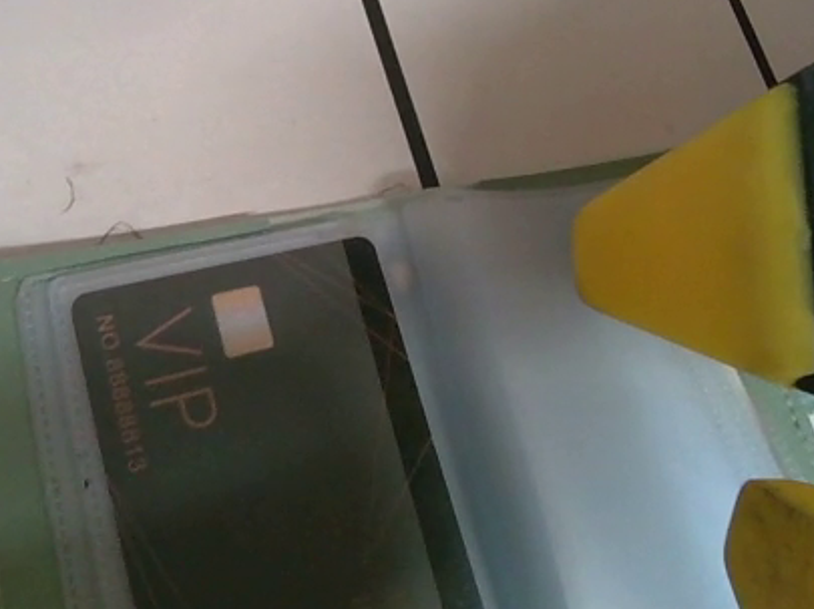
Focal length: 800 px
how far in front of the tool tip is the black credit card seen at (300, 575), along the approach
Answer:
Still 2.0 centimeters.
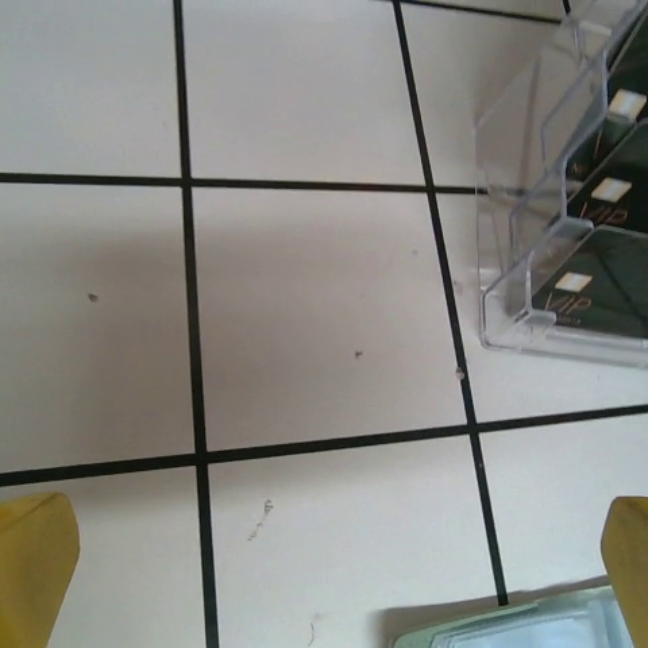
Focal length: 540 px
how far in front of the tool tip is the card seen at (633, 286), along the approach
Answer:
Still 11.7 centimeters.
